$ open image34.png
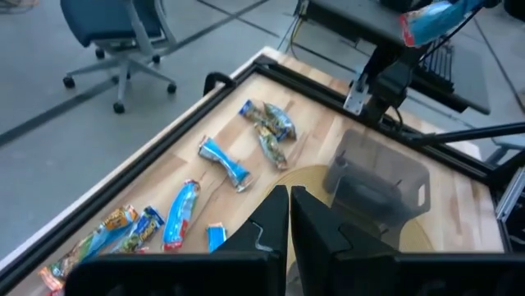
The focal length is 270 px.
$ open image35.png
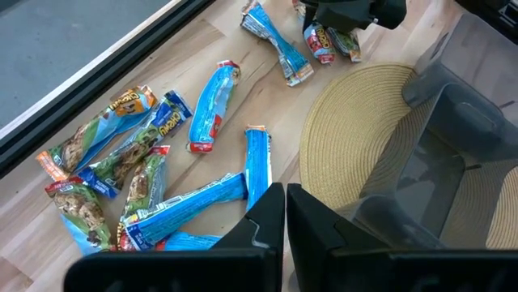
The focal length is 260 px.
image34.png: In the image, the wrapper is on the left.
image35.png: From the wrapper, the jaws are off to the right as seen in the photo.
